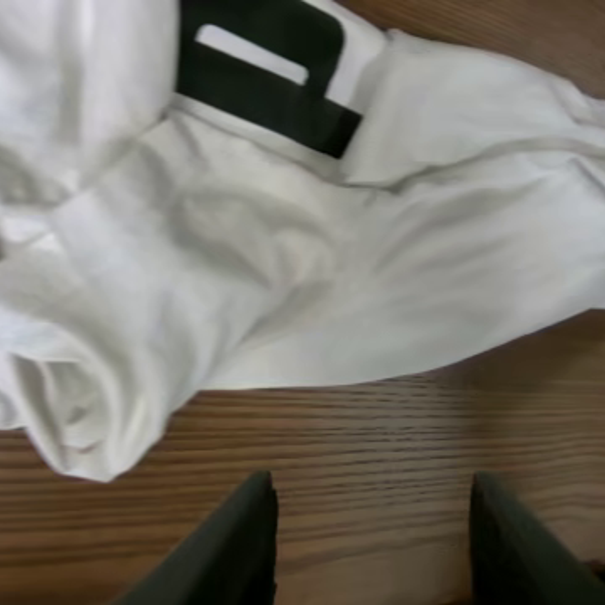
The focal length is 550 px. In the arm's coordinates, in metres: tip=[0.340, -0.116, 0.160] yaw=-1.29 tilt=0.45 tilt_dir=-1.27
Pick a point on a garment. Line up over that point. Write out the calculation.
Garment: pixel (116, 252)
Where the gripper would land: (215, 241)
Error right in the picture ≈ -0.036 m
Error up in the picture ≈ 0.003 m
Picture right, in the arm's axes = (cos(yaw), sin(yaw)) = (cos(-1.29), sin(-1.29)) = (0.277, -0.961)
Picture up, in the arm's axes = (-sin(yaw), cos(yaw)) = (0.961, 0.277)
Move = error right · picture right + error up · picture up = -0.036 · (0.277, -0.961) + 0.003 · (0.961, 0.277) = (-0.007, 0.035) m
Target = tip + move = (0.340, -0.116) + (-0.007, 0.035) = (0.333, -0.081) m
Length of the move = √((-0.007)² + 0.035²) = 0.036 m
Lined up already (within 0.02 m)? 0.036 ≥ 0.02, so no
